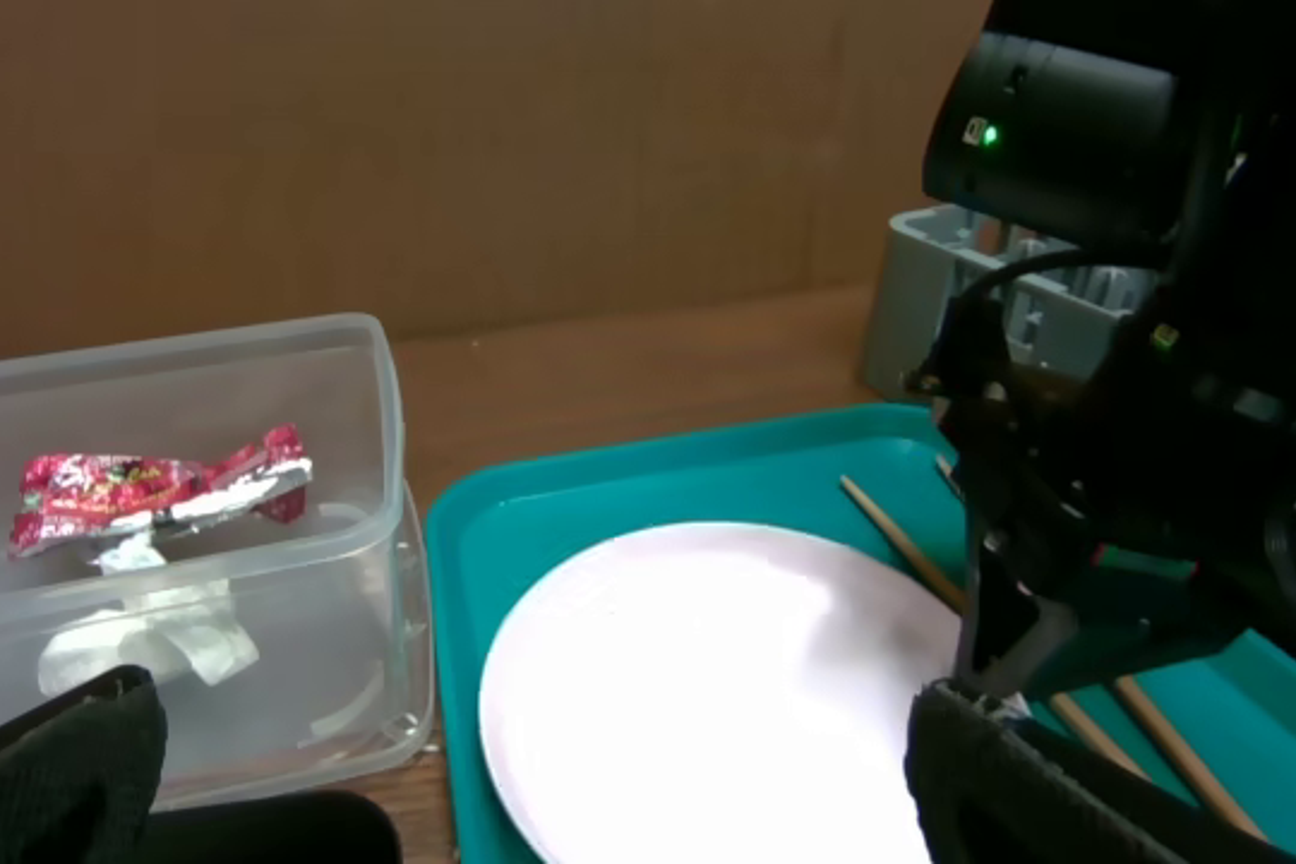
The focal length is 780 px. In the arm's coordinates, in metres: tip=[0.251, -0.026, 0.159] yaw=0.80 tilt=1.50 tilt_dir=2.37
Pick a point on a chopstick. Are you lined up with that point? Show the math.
Chopstick: at (1165, 733)
Spot straight below the gripper: below the picture
Error right in the picture: about 0.208 m
Error up in the picture: about 0.113 m
Picture right, in the arm's axes = (cos(yaw), sin(yaw)) = (cos(0.80), sin(0.80)) = (0.697, 0.717)
Picture up, in the arm's axes = (-sin(yaw), cos(yaw)) = (-0.717, 0.697)
Move = error right * picture right + error up * picture up = 0.208 * (0.697, 0.717) + 0.113 * (-0.717, 0.697) = (0.064, 0.228) m
Target = tip + move = (0.251, -0.026) + (0.064, 0.228) = (0.315, 0.202) m
Length of the move = sqrt(0.064^2 + 0.228^2) = 0.237 m
Lined up (within 0.02 m)? 0.237 >= 0.02, so no
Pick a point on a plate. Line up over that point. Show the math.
Plate: at (716, 656)
Spot straight below the gripper: below the picture
Error right in the picture: about 0.062 m
Error up in the picture: about 0.158 m
Picture right, in the arm's axes = (cos(yaw), sin(yaw)) = (cos(0.80), sin(0.80)) = (0.697, 0.717)
Picture up, in the arm's axes = (-sin(yaw), cos(yaw)) = (-0.717, 0.697)
Move = error right * picture right + error up * picture up = 0.062 * (0.697, 0.717) + 0.158 * (-0.717, 0.697) = (-0.070, 0.155) m
Target = tip + move = (0.251, -0.026) + (-0.070, 0.155) = (0.181, 0.129) m
Length of the move = sqrt((-0.070)^2 + 0.155^2) = 0.170 m
Lined up before moving (within 0.02 m)? 0.170 >= 0.02, so no
